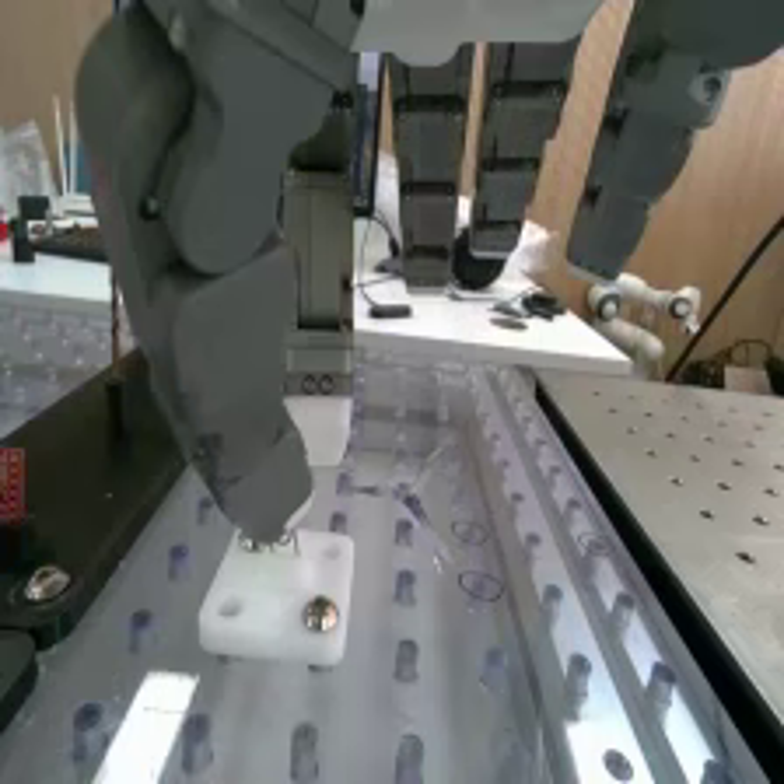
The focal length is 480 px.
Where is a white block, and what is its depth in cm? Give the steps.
Position in the image: (281, 600)
Edge pixels: (210, 586), (349, 602)
Apparent size = √((349 − 210)² + (602 − 586)²) = 140 px
Actual size ≈ 3.9 cm
Distance from the camera = focal length × actual size / apparent size = 480 × 3.9 / 140 = 13.4 cm
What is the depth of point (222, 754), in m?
0.104
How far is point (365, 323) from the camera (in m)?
0.660
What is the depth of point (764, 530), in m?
0.208
